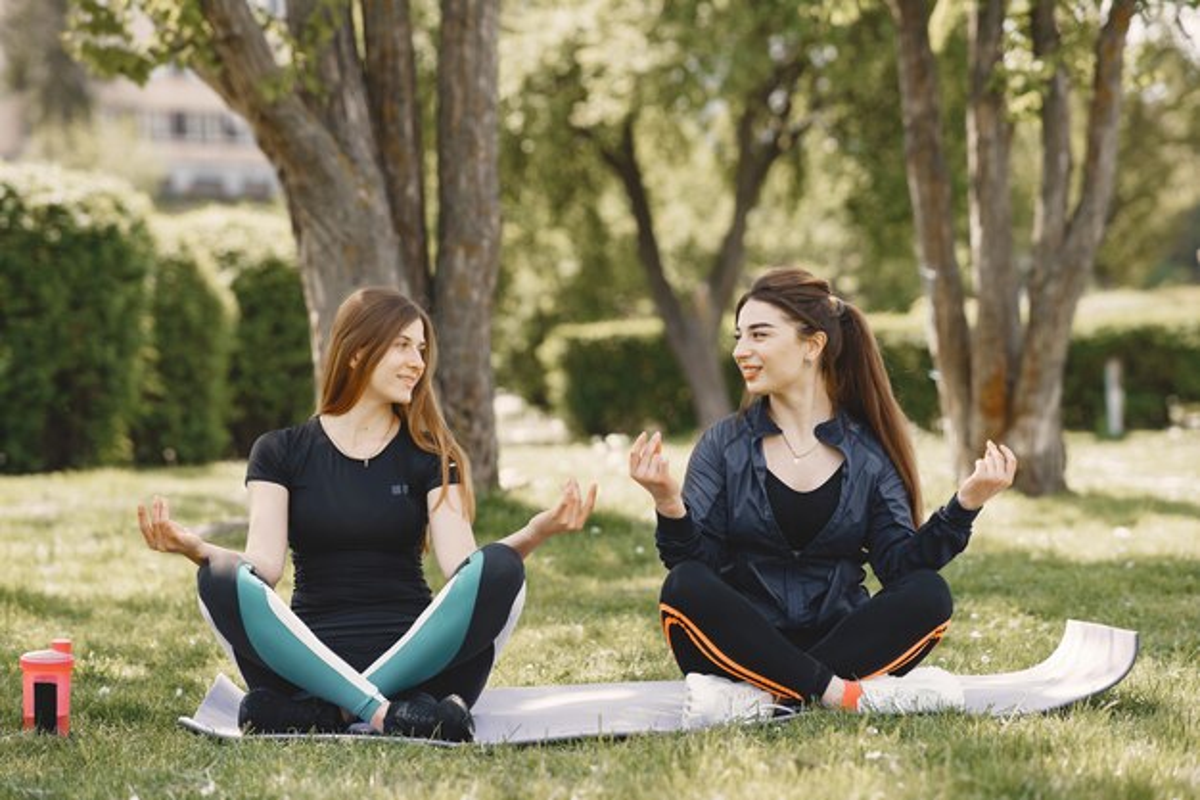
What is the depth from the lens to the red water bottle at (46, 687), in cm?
422.3
